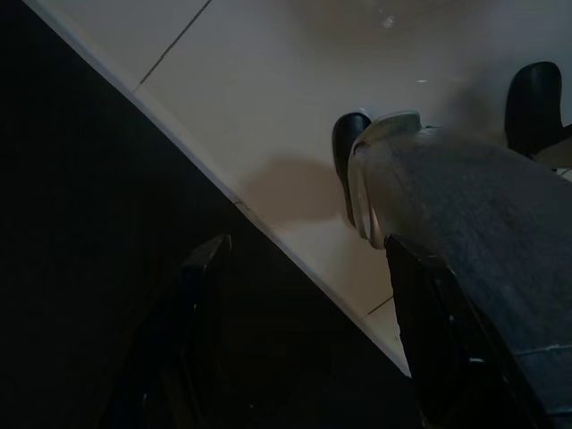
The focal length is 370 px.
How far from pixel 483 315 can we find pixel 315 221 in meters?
0.555

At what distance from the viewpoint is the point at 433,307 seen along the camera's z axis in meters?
0.078

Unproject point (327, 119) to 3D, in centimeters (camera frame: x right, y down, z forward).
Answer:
(6.2, -15.0, 58.7)

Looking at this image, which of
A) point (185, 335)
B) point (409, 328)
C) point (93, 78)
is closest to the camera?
point (185, 335)

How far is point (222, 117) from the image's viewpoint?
0.594 metres

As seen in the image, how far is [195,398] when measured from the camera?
0.073 m

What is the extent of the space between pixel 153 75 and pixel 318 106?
0.888 feet

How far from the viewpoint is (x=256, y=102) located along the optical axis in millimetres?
587

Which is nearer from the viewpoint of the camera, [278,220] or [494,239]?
[494,239]

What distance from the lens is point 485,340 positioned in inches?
2.68

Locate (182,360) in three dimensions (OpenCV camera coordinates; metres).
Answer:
(-0.020, 0.028, 0.068)

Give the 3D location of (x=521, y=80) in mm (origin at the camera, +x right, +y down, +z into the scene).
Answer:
(342, -193, 530)

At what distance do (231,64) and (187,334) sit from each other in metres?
0.572

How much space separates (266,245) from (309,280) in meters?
0.099

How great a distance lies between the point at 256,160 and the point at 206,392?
1.789ft

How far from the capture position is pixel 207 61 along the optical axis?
1.888ft

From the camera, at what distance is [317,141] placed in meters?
0.593

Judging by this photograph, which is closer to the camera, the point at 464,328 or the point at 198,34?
the point at 464,328

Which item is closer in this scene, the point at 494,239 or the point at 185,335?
the point at 185,335

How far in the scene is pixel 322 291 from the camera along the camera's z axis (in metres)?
0.655

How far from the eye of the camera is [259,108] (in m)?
0.589

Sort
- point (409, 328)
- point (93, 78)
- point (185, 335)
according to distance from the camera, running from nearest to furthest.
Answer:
1. point (185, 335)
2. point (409, 328)
3. point (93, 78)

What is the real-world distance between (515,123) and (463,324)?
1.891ft
